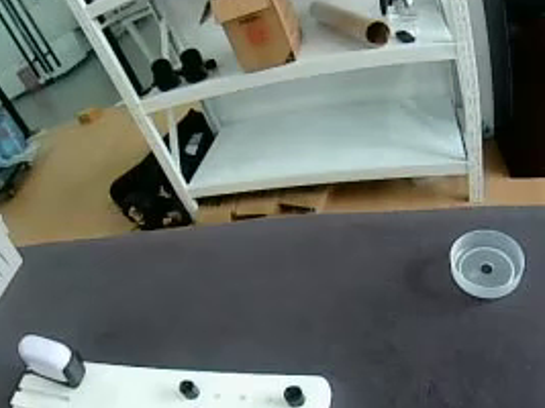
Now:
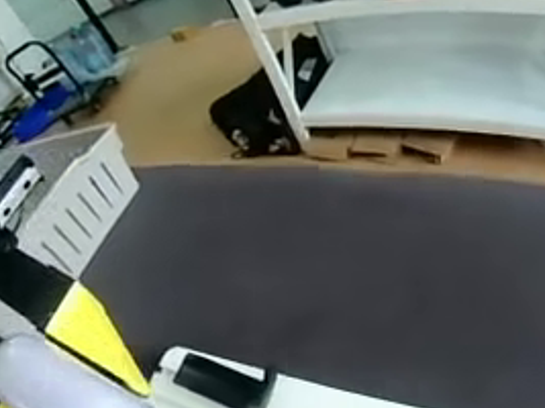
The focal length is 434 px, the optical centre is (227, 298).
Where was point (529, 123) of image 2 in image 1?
[396, 164]
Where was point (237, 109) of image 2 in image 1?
[133, 187]
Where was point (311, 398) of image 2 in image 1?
[108, 375]
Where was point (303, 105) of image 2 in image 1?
[189, 178]
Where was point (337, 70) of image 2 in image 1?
[221, 141]
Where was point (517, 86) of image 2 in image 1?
[384, 133]
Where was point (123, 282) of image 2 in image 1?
[10, 327]
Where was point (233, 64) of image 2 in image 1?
[131, 144]
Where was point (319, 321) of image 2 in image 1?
[119, 331]
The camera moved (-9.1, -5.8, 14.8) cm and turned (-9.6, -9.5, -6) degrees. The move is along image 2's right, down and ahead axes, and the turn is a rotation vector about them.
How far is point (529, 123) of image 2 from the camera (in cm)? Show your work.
Same point in image 1: (396, 164)
Lens distortion: too large to triangulate
Estimated depth ≈ 100.3 cm
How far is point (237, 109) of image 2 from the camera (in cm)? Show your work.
Same point in image 1: (133, 187)
Lens distortion: too large to triangulate
Estimated depth ≈ 166.6 cm
